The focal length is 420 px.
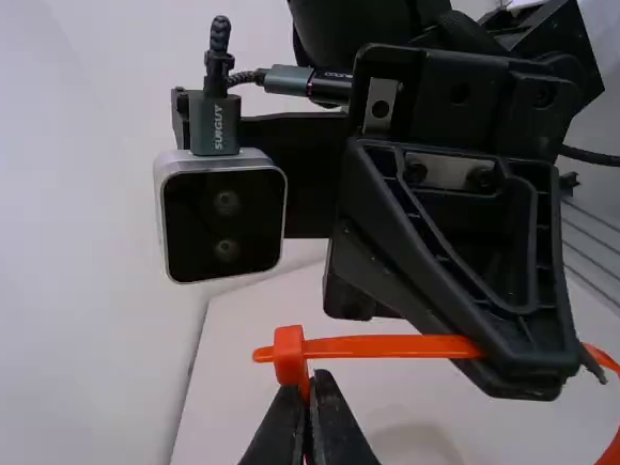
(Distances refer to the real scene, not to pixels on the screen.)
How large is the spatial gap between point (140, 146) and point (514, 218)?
0.843 metres

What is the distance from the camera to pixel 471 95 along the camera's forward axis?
137 millimetres

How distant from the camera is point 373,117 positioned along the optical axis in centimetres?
14.5

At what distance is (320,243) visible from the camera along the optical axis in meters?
0.971

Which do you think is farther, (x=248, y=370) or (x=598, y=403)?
(x=248, y=370)

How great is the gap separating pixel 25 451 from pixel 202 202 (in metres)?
0.436

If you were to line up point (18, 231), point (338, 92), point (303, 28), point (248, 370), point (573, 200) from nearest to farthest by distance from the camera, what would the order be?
1. point (338, 92)
2. point (303, 28)
3. point (18, 231)
4. point (248, 370)
5. point (573, 200)

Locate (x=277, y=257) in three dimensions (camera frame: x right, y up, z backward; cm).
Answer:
(-1.2, -0.9, -15.6)

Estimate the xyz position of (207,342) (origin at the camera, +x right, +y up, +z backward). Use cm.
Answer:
(-20.8, -22.5, -84.3)

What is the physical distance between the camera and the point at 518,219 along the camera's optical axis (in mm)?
120

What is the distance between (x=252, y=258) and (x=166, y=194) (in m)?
0.039

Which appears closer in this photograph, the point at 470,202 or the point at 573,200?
the point at 470,202

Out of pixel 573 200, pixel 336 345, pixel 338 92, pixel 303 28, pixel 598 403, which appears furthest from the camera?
pixel 573 200

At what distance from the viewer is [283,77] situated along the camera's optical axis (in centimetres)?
17.6

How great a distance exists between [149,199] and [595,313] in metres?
0.832

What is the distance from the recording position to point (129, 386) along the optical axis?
605 millimetres

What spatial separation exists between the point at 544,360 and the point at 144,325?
71.9 cm

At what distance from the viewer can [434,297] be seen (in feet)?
0.317

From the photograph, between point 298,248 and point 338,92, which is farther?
point 298,248

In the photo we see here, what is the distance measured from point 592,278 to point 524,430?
279mm

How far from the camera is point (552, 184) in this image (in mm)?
123

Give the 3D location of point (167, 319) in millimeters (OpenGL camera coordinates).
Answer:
(-272, -165, -787)

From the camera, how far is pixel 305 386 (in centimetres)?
8.2
